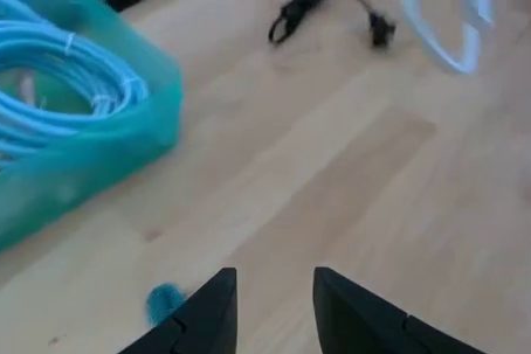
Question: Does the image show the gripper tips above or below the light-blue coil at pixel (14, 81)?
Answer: below

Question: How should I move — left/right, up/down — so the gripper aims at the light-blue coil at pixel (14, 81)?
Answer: left by 7.4 inches, up by 2.1 inches

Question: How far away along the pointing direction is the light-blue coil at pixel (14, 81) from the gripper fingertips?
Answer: 8.6 inches

